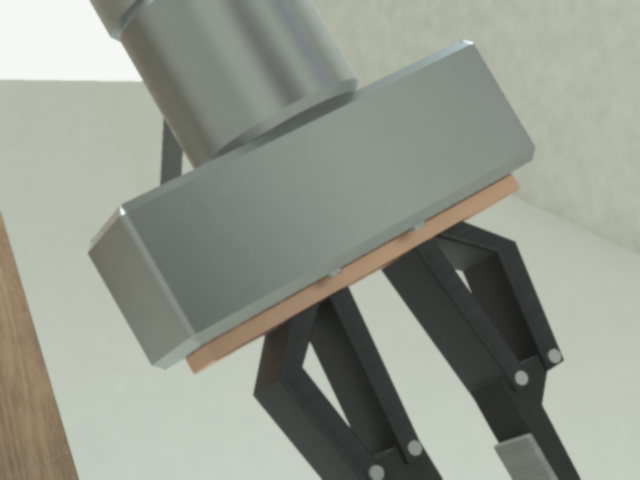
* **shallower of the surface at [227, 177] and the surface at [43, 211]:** The surface at [227, 177]
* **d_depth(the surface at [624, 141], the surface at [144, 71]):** 3.88 m
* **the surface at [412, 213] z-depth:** 0.43 m
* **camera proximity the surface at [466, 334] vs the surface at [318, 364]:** The surface at [466, 334]
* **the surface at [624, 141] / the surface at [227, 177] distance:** 4.03 m
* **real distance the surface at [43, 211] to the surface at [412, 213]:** 3.88 m
